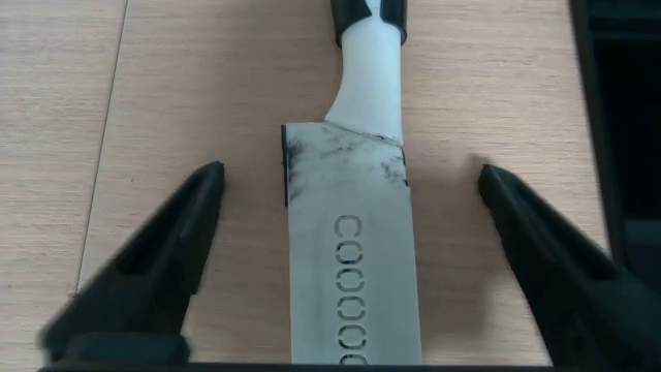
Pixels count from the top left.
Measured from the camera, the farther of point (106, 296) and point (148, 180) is point (148, 180).
